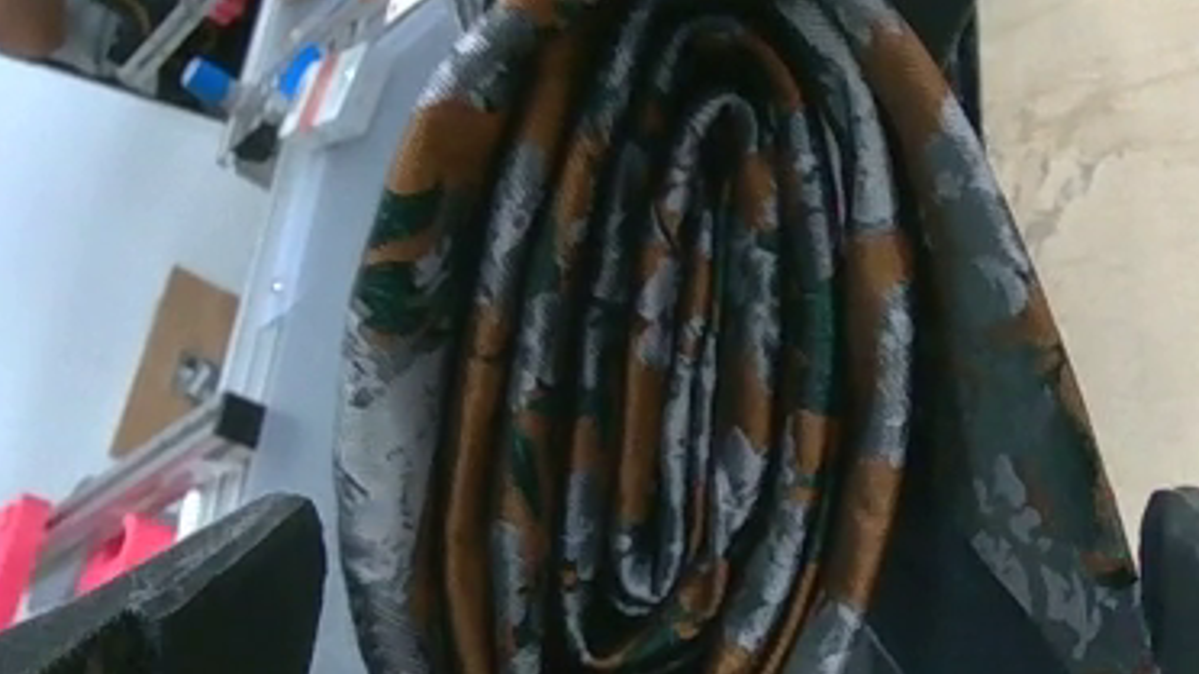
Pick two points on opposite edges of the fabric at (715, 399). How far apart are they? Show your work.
Real size ≈ 7.3 cm
Edge pixels: (337, 482), (1052, 326)
Size in the image = √((1052 - 337)² + (482 - 326)²) = 732 px
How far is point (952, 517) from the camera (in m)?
0.148
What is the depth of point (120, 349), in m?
2.779
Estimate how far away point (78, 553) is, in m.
0.941
